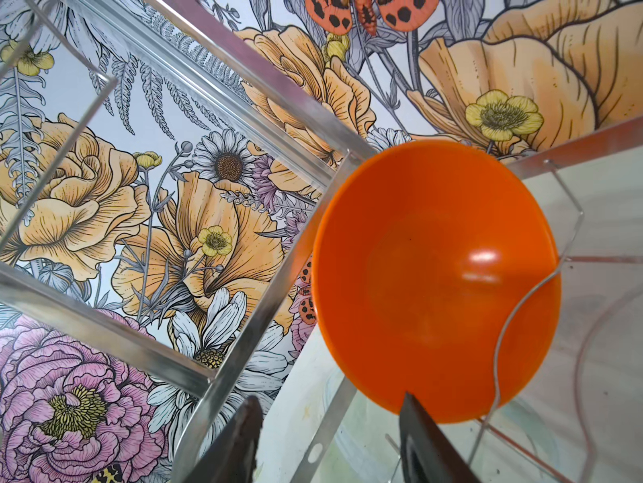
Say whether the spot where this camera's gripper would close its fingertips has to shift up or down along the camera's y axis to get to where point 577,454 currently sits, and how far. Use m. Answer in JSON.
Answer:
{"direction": "down", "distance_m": 0.036}

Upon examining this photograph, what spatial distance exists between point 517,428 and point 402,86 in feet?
0.974

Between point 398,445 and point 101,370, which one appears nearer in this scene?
point 398,445

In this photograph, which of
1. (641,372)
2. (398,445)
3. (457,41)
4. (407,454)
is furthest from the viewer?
(457,41)

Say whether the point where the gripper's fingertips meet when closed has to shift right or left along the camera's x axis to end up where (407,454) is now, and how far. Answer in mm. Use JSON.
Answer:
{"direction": "right", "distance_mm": 24}

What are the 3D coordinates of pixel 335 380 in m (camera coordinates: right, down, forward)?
(0.018, 0.171, 0.344)

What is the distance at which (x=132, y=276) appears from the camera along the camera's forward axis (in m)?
0.515

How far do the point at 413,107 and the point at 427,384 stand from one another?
0.289m

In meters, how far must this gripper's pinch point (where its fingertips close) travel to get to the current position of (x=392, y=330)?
0.048

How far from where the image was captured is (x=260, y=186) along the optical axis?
57.6 centimetres

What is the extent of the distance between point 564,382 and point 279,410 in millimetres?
432

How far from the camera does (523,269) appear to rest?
12.3 cm

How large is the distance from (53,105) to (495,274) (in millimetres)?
706

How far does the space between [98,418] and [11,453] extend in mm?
137

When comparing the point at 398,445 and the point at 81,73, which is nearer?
the point at 398,445

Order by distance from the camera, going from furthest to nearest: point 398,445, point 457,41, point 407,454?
point 457,41
point 398,445
point 407,454

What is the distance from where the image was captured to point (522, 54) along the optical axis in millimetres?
206

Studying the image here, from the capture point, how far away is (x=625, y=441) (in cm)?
10.6

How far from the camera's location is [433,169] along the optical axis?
0.125m

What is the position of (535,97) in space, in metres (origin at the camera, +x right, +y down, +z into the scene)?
(0.178, -0.111, 0.226)

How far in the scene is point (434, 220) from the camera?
0.435 feet

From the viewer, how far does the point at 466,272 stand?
0.132 m

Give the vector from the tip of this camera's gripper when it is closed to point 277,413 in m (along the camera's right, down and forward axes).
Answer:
(-0.079, 0.226, 0.369)

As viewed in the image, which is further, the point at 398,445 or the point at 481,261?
the point at 398,445

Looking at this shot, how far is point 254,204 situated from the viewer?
57.3 cm

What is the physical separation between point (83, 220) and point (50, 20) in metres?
0.326

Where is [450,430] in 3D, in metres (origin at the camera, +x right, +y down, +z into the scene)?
(0.088, 0.120, 0.175)
